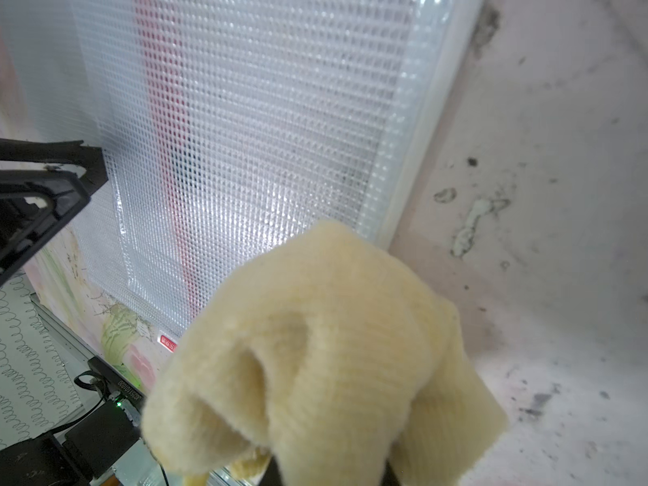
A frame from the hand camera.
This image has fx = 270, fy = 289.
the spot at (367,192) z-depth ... 10 cm
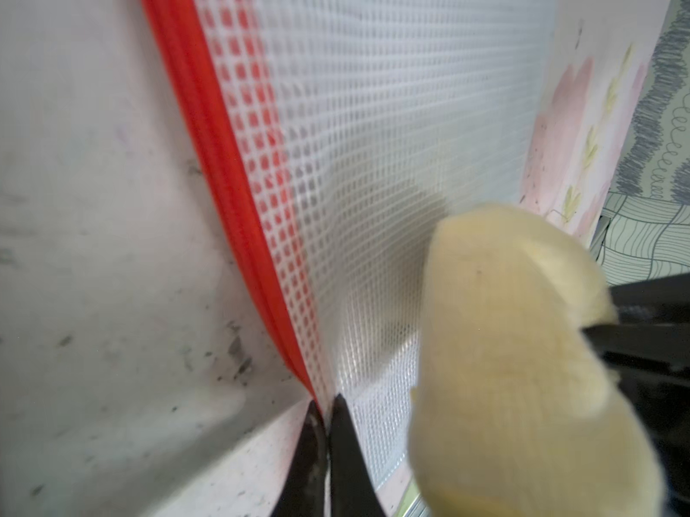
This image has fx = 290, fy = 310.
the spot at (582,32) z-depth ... 16 cm
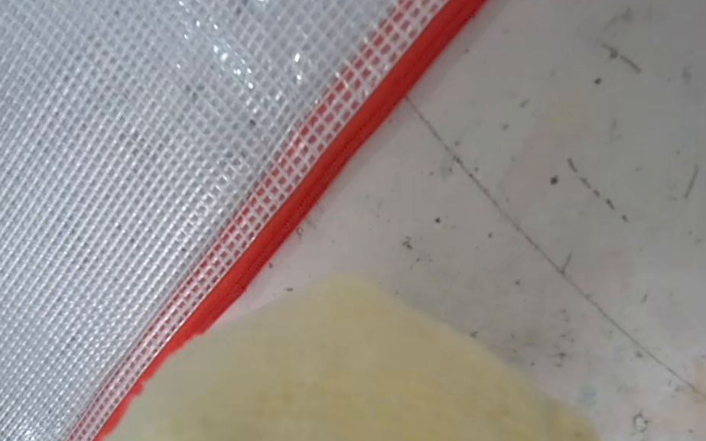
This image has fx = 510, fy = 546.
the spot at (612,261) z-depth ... 14 cm
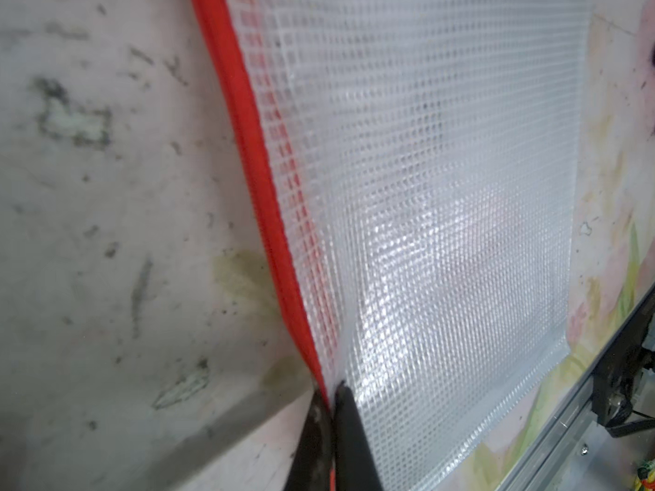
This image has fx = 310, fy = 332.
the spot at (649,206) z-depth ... 24 cm
